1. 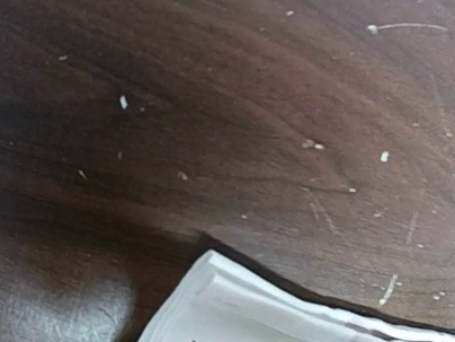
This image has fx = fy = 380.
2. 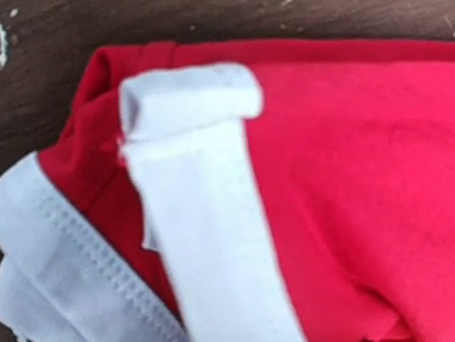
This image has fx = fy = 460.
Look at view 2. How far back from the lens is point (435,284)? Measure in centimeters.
10.1
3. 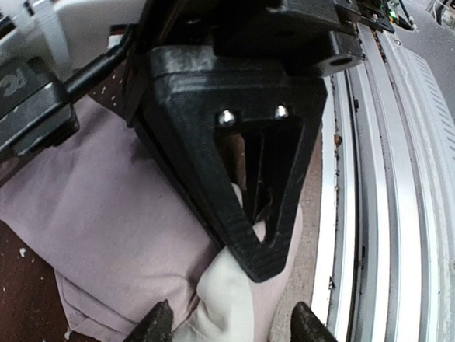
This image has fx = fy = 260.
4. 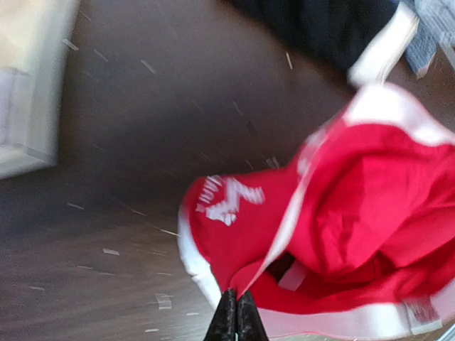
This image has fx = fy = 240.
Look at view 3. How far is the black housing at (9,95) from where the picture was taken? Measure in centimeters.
5.0
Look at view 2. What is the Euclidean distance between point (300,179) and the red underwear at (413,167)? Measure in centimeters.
3.0
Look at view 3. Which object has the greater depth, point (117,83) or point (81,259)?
point (117,83)
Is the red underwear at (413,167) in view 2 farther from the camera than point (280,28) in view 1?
no
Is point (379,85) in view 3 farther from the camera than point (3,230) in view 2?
yes
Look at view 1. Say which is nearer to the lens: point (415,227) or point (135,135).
point (135,135)
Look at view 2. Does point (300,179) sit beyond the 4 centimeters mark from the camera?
yes
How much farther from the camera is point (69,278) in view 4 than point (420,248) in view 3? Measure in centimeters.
3.8
